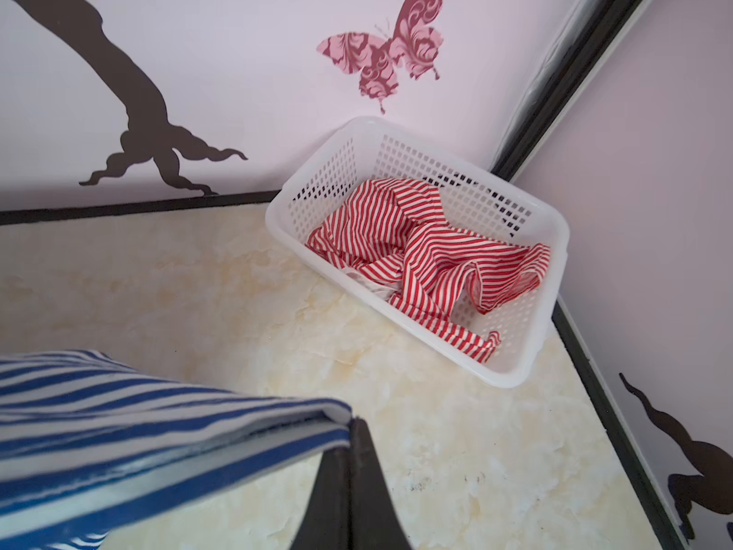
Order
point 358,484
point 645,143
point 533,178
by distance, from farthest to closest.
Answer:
point 533,178 → point 645,143 → point 358,484

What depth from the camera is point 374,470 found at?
2.92 inches

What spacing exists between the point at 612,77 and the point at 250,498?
687 millimetres

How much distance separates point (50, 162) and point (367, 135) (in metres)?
0.47

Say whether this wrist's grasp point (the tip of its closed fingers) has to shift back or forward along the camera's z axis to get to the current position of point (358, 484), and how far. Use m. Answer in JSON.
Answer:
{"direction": "back", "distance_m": 0.027}

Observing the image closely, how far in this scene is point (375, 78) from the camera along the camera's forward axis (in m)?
0.45

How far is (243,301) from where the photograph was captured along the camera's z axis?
17.09 inches

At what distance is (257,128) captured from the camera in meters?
0.47

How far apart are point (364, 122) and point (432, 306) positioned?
29.2cm

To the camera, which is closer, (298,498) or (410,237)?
(298,498)

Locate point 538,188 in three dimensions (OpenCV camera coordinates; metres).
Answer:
(0.316, -0.152, 0.585)

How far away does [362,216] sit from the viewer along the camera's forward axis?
49.9cm

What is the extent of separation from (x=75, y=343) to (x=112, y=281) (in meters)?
0.09

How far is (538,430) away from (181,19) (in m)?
0.64

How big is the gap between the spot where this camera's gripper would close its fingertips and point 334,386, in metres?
0.32

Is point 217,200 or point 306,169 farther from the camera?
point 217,200

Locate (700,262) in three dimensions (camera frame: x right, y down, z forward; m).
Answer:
(0.388, -0.015, 0.381)

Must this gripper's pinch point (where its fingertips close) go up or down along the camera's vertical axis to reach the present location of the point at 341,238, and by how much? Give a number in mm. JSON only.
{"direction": "up", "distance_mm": 101}

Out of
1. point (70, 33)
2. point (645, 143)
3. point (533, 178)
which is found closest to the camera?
point (70, 33)

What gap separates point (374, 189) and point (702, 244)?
41.6cm

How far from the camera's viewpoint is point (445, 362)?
43.9cm

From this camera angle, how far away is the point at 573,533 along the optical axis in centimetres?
37.5

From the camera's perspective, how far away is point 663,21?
1.261ft

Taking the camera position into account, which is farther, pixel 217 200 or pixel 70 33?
pixel 217 200

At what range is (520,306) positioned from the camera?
0.41 meters

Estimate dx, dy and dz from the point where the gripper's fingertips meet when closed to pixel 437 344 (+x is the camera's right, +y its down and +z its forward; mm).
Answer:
(81, 21, 238)

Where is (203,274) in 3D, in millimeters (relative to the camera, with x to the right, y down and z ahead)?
(-242, -2, 442)
